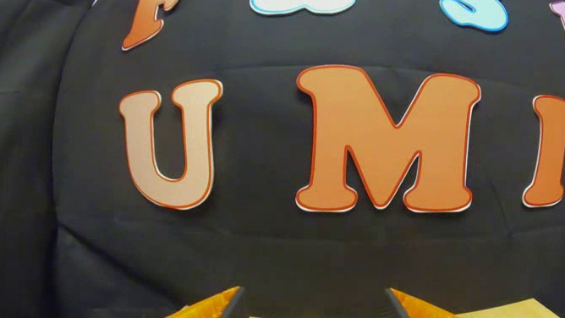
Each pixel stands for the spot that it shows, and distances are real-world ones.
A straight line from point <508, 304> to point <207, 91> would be 94.7 cm long.
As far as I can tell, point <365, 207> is 46.1 cm from the camera.
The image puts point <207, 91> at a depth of 51.9 cm.
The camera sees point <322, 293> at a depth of 50.3 cm.
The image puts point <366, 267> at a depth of 47.4 cm.
